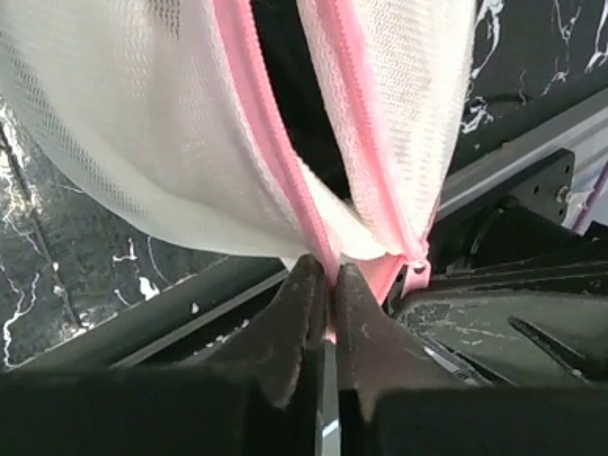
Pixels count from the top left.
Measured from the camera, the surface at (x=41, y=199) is 9 inches away.
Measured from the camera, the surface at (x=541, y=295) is 7 inches away.
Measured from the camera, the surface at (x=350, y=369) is 3 inches away.
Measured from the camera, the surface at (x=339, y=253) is 5 inches away.
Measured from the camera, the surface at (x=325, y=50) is 5 inches away.
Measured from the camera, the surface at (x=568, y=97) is 17 inches away.
